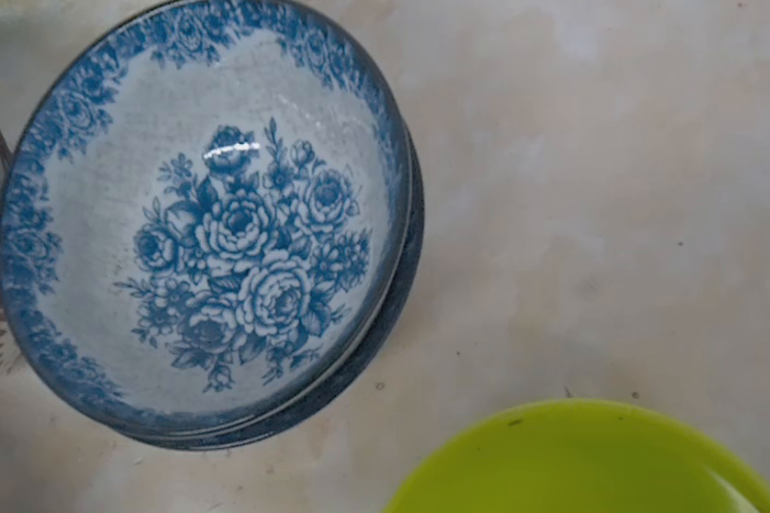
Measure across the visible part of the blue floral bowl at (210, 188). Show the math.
Actual span ≈ 11.5 cm
Opposite edges: (104, 423), (306, 7)
Apparent span = √((306 - 104)² + (423 - 7)²) = 462 px
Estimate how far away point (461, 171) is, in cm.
25.0
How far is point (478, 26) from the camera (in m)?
0.26
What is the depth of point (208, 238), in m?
0.23
